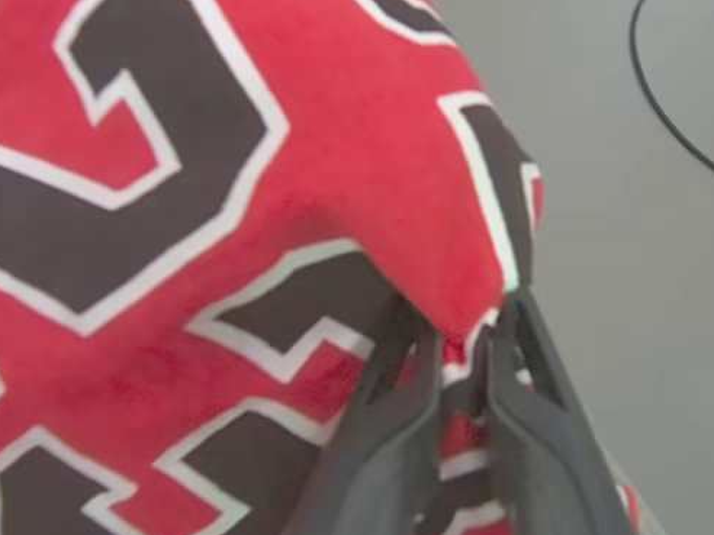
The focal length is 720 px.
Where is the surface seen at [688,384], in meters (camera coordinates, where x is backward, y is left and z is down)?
(-0.558, -0.264, 0.095)

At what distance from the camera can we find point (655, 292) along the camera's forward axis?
0.59 m

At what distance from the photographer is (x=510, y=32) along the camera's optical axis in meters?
0.69

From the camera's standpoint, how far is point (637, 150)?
0.64 metres

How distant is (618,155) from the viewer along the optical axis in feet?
2.10

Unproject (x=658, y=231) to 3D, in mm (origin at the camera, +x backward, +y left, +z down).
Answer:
(-610, -267, -30)

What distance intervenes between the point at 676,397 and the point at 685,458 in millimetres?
45

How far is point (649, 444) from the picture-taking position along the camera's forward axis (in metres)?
0.54

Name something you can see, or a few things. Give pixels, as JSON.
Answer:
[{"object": "garment", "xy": [6, 261]}]

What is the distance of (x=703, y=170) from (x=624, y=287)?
0.16 meters

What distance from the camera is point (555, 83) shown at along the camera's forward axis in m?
0.67

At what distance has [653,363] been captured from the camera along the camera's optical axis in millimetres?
562

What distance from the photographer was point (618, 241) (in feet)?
1.98
